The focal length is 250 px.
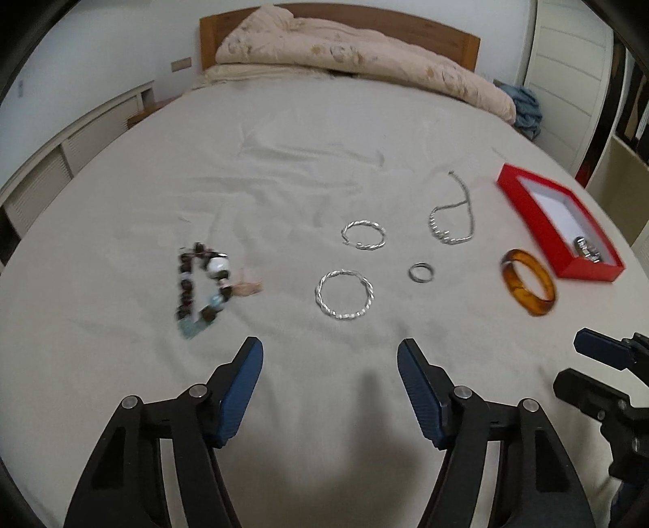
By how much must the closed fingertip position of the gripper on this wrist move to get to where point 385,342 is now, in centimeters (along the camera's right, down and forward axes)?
(3.5, 0.7, 2.1)

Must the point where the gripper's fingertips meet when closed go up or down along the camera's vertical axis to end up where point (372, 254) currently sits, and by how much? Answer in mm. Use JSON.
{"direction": "up", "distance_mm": 52}

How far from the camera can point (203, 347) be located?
0.139m

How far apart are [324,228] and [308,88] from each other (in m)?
0.753

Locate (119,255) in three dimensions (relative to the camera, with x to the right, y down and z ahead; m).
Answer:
(-0.209, -0.020, 0.181)

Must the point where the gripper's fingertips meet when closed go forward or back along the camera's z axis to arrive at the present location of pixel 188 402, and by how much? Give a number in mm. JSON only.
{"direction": "back", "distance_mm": 66}

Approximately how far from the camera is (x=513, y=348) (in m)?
0.148

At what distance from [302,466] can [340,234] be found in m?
0.174

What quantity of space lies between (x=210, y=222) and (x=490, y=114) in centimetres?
138.1

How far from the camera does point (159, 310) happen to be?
0.152 metres

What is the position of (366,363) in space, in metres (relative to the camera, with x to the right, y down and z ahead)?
(0.022, 0.052, 0.142)

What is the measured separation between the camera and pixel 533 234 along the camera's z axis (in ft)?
0.802

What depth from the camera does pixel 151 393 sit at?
11.4cm

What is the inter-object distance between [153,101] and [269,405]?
2.142 meters

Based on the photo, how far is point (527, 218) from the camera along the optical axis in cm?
25.3

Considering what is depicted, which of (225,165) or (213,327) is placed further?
(225,165)

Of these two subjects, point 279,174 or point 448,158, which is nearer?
point 279,174

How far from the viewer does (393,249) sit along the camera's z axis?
203 mm

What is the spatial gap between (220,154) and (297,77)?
3.153 feet

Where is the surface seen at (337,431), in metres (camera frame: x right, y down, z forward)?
(0.004, 0.083, 0.116)

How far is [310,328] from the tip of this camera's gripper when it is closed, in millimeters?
27

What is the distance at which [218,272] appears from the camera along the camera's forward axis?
174 millimetres

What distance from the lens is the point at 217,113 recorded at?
1.548 ft

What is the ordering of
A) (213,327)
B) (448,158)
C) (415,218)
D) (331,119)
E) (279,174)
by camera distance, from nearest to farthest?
(213,327) → (415,218) → (279,174) → (448,158) → (331,119)

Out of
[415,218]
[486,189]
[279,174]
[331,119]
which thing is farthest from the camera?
[331,119]

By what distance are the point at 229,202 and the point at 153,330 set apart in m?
0.148

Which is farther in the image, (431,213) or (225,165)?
(225,165)
